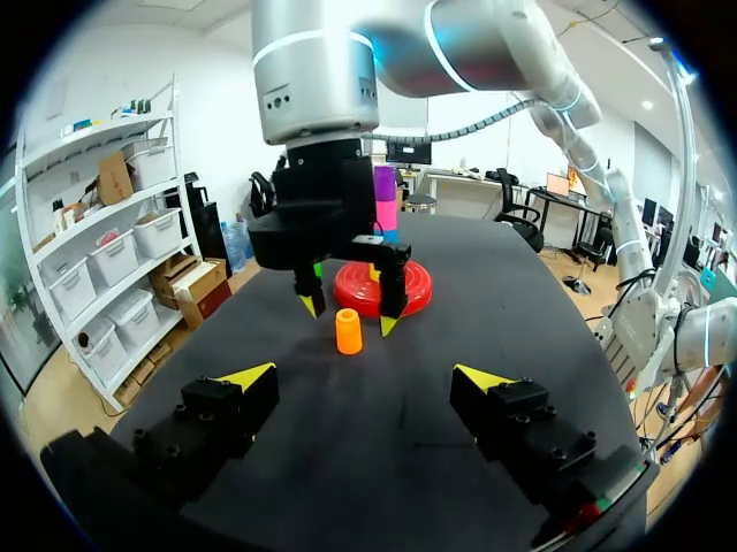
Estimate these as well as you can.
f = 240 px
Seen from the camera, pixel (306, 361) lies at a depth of 28.9 cm.
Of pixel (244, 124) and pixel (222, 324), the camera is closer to pixel (222, 324).
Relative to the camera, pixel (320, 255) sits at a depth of 16.7 cm.
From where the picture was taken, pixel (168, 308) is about 128.4 cm away.
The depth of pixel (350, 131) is 15.0 cm.
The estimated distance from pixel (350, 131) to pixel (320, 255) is 9.3 cm.
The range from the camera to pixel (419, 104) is 266.0 cm.
